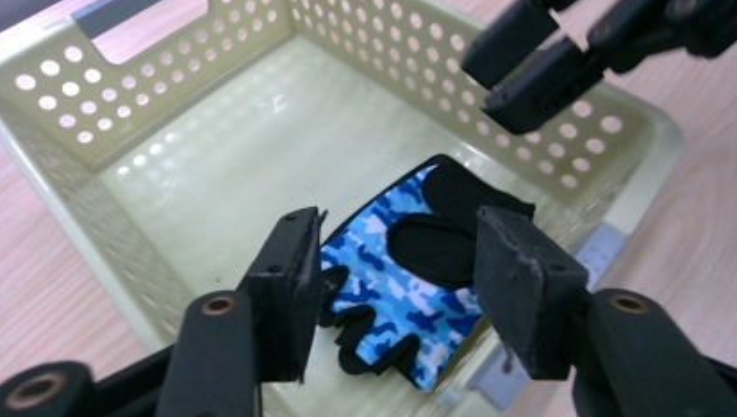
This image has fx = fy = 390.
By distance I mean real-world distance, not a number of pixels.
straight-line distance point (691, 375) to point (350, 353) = 157 mm
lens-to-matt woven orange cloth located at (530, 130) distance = Not visible
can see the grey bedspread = No
